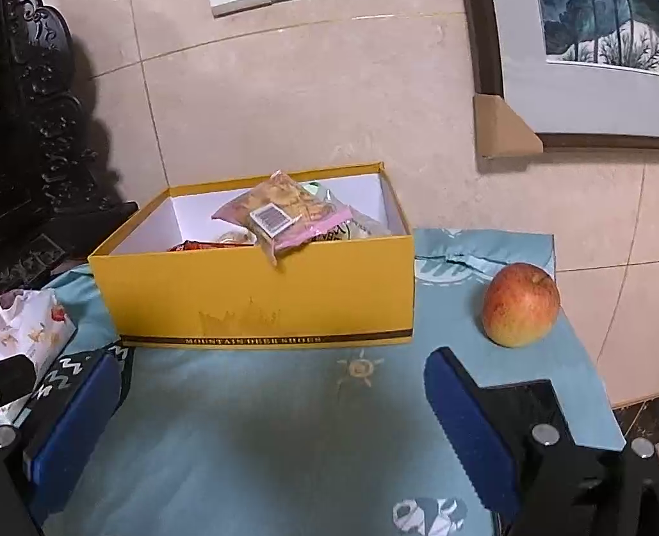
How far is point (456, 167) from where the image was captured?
53.0 centimetres

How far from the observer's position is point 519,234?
1.640 ft

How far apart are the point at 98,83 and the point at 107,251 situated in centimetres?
32.2

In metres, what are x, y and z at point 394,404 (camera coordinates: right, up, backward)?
(0.057, -0.115, -0.318)

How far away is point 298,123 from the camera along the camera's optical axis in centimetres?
52.0

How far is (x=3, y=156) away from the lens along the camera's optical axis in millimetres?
430

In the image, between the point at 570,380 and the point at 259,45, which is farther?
the point at 259,45

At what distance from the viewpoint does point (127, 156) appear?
0.561 metres

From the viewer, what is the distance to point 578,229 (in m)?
0.553

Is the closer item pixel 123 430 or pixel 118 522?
pixel 118 522

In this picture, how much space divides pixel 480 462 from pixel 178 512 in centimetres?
24.7

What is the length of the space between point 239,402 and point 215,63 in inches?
17.39

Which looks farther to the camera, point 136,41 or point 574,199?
point 574,199

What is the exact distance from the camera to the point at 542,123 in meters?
0.450

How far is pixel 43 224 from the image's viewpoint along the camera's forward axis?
0.522 m

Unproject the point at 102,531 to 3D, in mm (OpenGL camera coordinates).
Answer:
(-156, -200, -206)

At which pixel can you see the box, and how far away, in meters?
(260,292), 0.357 meters

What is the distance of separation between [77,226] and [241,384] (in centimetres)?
40.5
